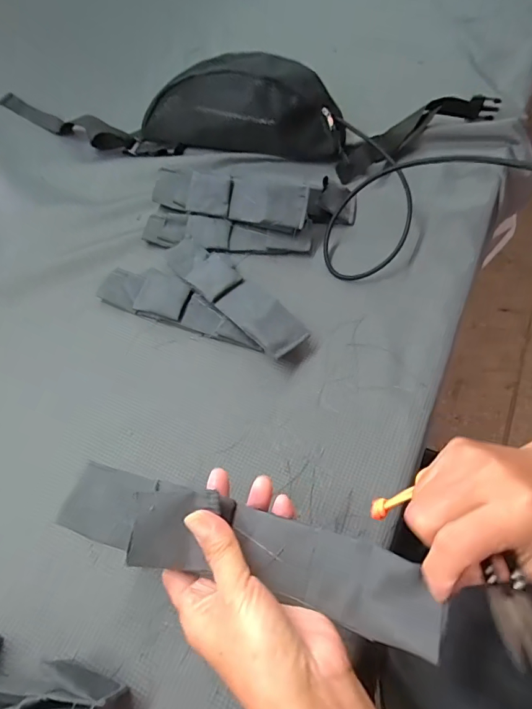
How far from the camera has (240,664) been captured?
0.19 metres

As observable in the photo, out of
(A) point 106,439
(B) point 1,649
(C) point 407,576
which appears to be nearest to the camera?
(C) point 407,576

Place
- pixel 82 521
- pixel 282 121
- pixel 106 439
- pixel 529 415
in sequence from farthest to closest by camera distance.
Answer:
1. pixel 529 415
2. pixel 282 121
3. pixel 106 439
4. pixel 82 521

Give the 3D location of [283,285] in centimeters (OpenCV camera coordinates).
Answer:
(1.9, -7.5, 46.4)

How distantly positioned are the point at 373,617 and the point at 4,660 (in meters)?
0.28

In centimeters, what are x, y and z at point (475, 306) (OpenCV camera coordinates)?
(71.0, -16.4, 144.0)

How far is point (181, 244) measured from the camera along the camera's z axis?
507 mm

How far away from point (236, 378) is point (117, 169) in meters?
0.39

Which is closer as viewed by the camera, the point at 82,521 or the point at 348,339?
the point at 82,521

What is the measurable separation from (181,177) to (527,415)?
1228 mm

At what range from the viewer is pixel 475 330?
141.1 cm

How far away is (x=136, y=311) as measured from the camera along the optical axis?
45.8 centimetres

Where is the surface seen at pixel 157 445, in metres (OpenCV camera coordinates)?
(-0.104, 0.088, 0.404)

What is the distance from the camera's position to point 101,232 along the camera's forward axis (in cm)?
54.5

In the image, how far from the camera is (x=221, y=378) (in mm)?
425

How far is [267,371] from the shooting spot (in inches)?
16.58

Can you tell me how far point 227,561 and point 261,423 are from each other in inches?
7.14

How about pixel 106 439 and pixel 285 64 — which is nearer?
pixel 106 439

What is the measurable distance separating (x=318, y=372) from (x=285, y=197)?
0.678 feet

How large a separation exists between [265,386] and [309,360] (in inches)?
2.06

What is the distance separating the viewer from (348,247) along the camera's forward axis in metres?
0.50

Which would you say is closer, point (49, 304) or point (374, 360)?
point (374, 360)

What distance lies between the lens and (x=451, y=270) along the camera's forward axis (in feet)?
1.61
